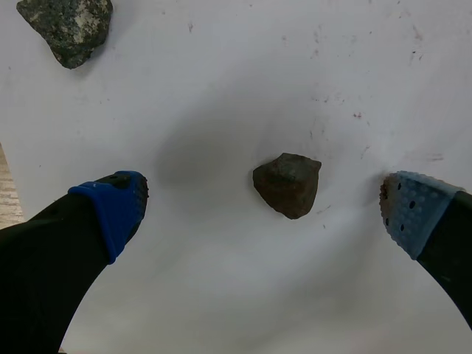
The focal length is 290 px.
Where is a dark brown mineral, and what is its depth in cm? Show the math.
Pixel: (287, 185)
Edges: (252, 177), (315, 191)
Apparent size = sqrt((315 - 252)^2 + (191 - 177)^2) = 65 px
True size ≈ 2.4 cm
Distance from the camera = focal length * true size / apparent size = 290 * 2.4 / 65 = 10.7 cm
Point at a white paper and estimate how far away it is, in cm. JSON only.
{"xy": [222, 296], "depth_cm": 14.9}
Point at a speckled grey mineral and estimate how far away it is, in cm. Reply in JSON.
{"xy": [67, 25], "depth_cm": 8.5}
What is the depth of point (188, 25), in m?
0.098
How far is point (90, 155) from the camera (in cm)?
12.0
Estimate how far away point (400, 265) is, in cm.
13.5
